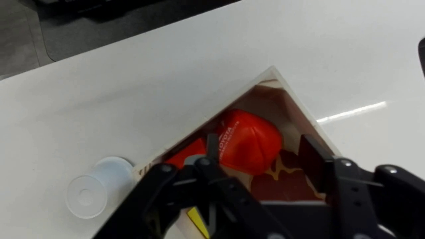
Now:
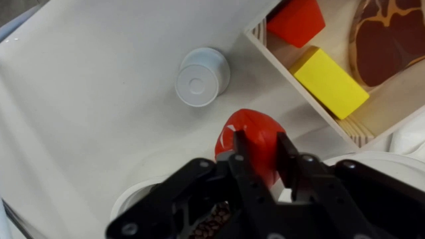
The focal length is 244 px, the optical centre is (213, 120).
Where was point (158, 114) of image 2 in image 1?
[57, 210]
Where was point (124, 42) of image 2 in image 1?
[48, 133]
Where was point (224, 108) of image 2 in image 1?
hidden
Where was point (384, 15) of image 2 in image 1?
[273, 170]
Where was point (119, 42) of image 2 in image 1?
[43, 133]
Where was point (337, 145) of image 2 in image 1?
out of view
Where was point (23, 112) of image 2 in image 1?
out of view
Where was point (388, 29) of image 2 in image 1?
[276, 182]
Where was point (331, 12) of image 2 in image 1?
hidden
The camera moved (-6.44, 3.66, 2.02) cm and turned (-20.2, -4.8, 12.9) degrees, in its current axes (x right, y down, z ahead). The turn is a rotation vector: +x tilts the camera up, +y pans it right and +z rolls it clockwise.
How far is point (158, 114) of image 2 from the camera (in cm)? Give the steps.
Match in image 1: (57, 210)
Lens distortion: small
Without the rotation = (57, 210) rotated by (20.2, 4.8, -12.9) degrees = (107, 145)
Disparity in x = 107 - 158 = -51 px
Pixels from centre = 107 - 213 = -106 px
Depth = (focal length × move right - pixels from centre × move ahead) / disparity = (244 × (-6.44) - (-106) × 2.02) / (-51) = (-1571.36 - (-214.12)) / (-51) = -1357.24 / (-51) = 26.6 cm
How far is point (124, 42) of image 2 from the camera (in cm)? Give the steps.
Match in image 1: (48, 133)
Lens distortion: small
Without the rotation = (48, 133) rotated by (20.2, 4.8, -12.9) degrees = (71, 81)
Disparity in x = 71 - 124 = -53 px
Pixels from centre = 71 - 213 = -142 px
Depth = (focal length × move right - pixels from centre × move ahead) / disparity = (244 × (-6.44) - (-142) × 2.02) / (-53) = (-1571.36 - (-286.84)) / (-53) = -1284.52 / (-53) = 24.2 cm
